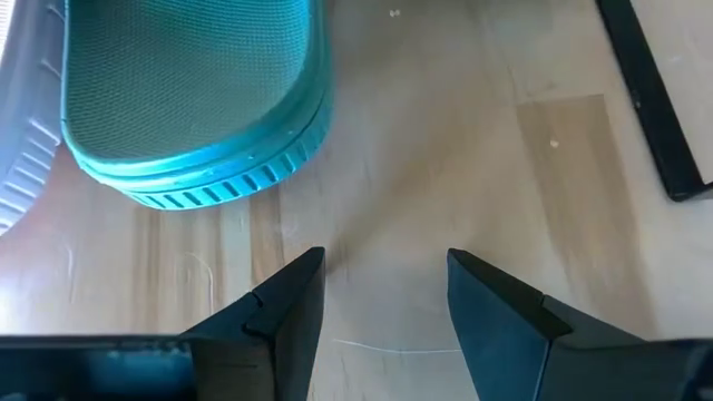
Point (437, 74) appears at a camera distance of 13.6 cm.
The camera's distance to point (482, 22) comes out to 14.2 cm.
Point (681, 160) appears at a camera distance of 11.8 cm.
